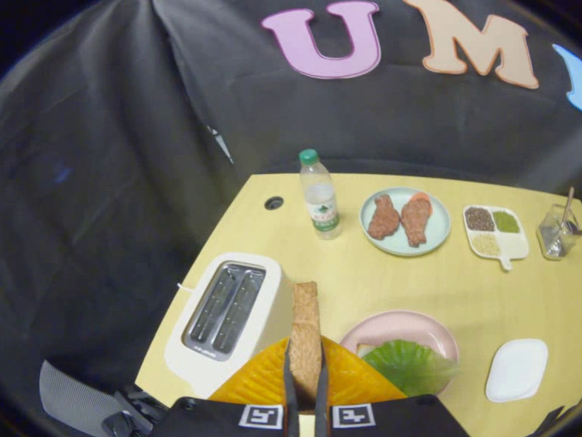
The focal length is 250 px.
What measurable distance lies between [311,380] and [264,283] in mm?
226

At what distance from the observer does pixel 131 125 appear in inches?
24.45

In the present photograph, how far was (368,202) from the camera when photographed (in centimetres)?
58.6

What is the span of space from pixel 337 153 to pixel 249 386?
32.58 inches

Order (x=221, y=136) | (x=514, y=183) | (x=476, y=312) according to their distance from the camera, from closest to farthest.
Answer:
(x=476, y=312) → (x=514, y=183) → (x=221, y=136)

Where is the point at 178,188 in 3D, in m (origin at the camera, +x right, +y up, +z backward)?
(-0.407, 0.132, -0.822)

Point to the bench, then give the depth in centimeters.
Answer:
[423, 285], 40.3 centimeters

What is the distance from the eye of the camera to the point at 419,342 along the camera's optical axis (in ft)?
1.015

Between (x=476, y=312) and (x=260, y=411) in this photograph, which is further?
(x=476, y=312)

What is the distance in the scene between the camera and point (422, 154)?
683mm

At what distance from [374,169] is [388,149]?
10.1 cm

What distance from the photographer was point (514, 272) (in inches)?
13.58

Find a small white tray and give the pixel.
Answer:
(517, 369)

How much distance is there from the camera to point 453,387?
0.758ft

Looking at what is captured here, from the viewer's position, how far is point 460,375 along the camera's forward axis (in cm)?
24.4

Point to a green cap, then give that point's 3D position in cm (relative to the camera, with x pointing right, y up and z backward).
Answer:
[308, 157], at (2.9, 12.1, -41.3)

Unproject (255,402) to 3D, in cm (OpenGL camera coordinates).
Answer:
(-1.5, -7.8, -6.6)

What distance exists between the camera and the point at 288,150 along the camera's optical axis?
34.24 inches

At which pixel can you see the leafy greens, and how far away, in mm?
[409,364], 278 mm

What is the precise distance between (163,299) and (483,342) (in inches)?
37.88

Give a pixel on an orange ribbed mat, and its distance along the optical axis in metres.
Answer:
(265, 383), 0.081 metres

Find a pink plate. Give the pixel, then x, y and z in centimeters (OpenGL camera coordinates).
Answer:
[400,326], at (18.1, -20.4, -34.2)

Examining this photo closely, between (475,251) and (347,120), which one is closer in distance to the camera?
(475,251)
